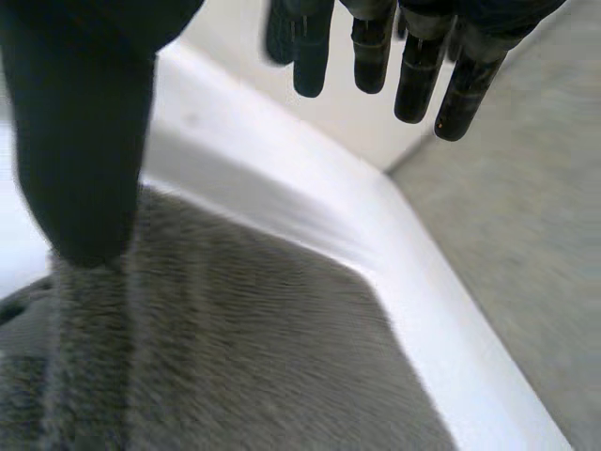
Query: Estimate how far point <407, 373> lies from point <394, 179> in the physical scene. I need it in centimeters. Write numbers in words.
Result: Sixty-three centimetres.
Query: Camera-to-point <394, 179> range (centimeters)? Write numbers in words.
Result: Ninety-one centimetres.
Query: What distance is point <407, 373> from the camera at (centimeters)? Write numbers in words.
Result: Thirty-five centimetres.
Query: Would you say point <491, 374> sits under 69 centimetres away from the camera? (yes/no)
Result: Yes.
